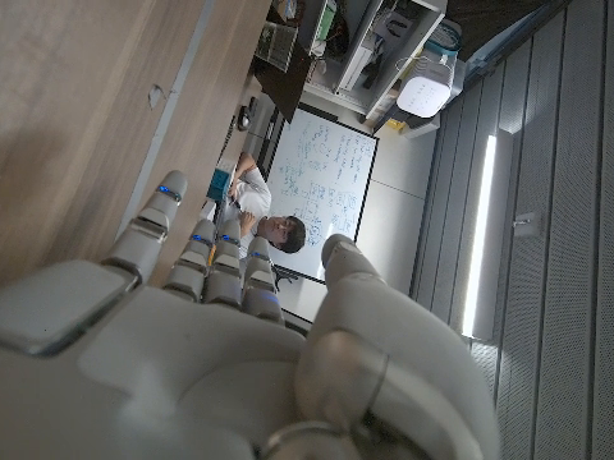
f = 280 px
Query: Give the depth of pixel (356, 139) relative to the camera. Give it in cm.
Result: 232.3 cm.
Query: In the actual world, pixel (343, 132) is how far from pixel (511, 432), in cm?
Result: 195.6 cm.
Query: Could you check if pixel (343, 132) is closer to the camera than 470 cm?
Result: Yep.
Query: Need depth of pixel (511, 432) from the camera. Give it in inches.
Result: 56.2 in.
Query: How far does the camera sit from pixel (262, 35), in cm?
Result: 70.5 cm.
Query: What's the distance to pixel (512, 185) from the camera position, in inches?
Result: 74.6 in.
